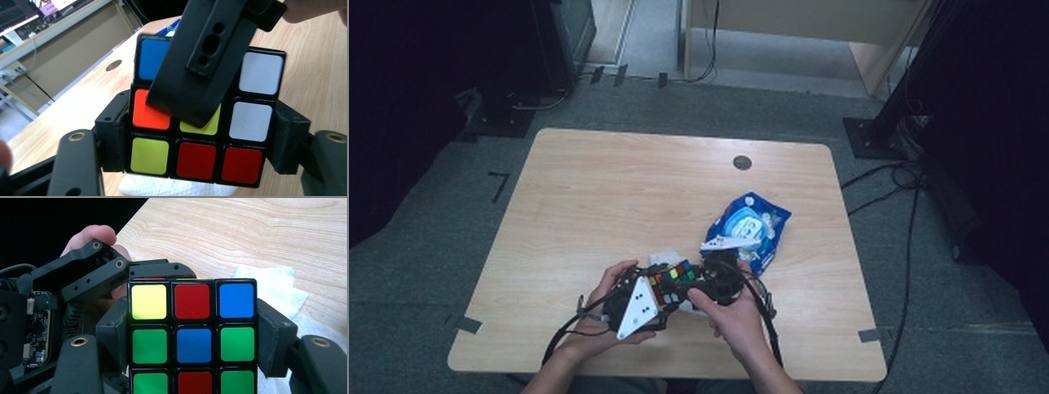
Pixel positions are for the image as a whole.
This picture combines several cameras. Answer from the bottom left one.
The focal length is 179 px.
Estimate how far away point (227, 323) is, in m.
0.079
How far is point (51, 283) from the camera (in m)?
0.121
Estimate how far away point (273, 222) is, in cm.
22.8
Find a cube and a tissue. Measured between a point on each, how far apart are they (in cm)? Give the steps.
Cube: at (192, 333), depth ~ 7.8 cm
Tissue: at (274, 287), depth ~ 18.9 cm
Gap across the image ~ 10.3 cm
Depth gap = 18.9 - 7.8 = 11.1 cm
Straight-line distance = sqrt(gap across the image**2 + depth gap**2) = sqrt(10.3**2 + 11.1**2) = 15.1 cm
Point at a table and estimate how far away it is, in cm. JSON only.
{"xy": [253, 235], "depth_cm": 23.6}
